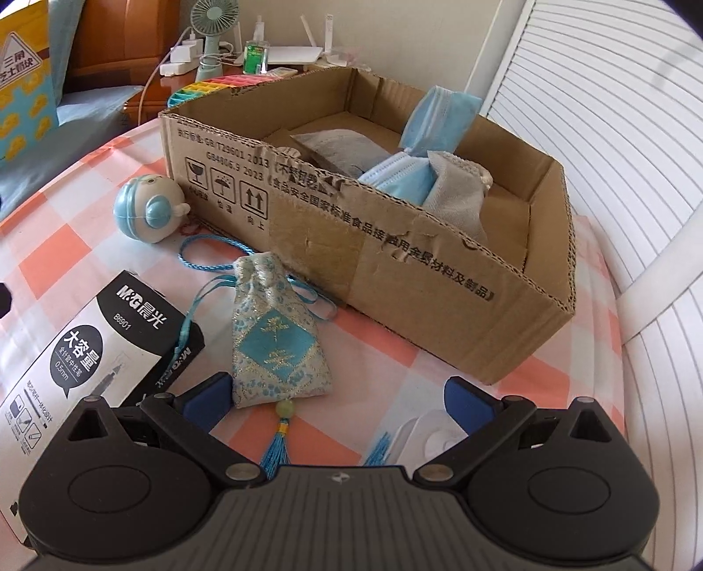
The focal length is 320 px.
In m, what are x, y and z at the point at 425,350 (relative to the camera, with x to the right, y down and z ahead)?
(0.049, 0.028, 0.184)

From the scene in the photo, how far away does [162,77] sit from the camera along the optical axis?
1.877 ft

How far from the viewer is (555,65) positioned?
41.3 centimetres

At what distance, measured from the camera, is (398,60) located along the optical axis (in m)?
0.712

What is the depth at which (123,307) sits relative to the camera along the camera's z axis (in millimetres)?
141

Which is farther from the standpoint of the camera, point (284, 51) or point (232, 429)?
point (284, 51)

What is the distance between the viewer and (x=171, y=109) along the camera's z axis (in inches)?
6.39

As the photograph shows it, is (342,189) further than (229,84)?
No

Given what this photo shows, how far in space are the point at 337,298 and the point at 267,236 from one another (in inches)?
2.13

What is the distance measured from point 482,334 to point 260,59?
717 mm

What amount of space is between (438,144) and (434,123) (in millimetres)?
22

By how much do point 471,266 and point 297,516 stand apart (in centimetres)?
11.2

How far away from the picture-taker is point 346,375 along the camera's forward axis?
169 mm

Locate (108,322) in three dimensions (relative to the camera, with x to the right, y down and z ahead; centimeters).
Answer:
(-11.6, 1.1, 13.4)

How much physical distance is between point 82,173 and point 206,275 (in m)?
0.206

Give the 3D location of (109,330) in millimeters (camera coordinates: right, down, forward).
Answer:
(-113, 14, 132)

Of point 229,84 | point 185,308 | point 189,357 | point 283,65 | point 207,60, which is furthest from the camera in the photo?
point 283,65

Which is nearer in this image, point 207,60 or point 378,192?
point 378,192

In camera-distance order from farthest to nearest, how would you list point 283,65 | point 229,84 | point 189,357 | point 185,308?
point 283,65
point 229,84
point 185,308
point 189,357

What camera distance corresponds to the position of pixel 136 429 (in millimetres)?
73

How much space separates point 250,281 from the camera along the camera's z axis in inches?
6.09

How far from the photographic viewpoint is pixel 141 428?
73 mm

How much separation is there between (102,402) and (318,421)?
10.2 centimetres
